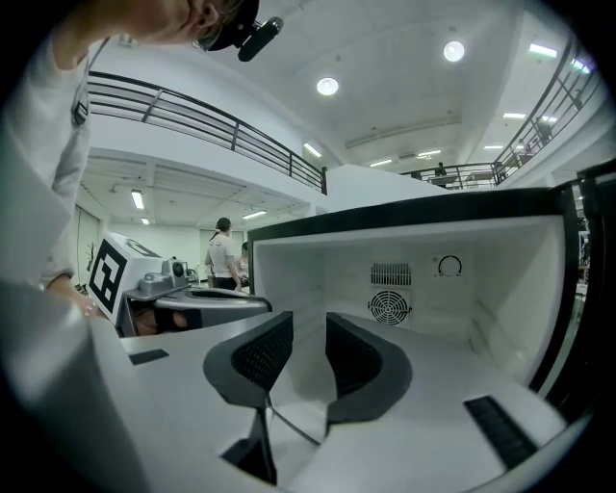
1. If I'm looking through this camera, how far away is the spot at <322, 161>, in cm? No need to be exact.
~563 centimeters
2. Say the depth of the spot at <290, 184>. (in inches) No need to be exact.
~121 inches
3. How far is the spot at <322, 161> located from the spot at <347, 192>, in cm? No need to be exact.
~263 centimeters
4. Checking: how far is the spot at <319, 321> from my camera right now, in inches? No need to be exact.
~15 inches
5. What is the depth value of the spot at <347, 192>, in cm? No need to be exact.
~395 centimeters
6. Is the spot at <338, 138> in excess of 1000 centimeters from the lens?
no
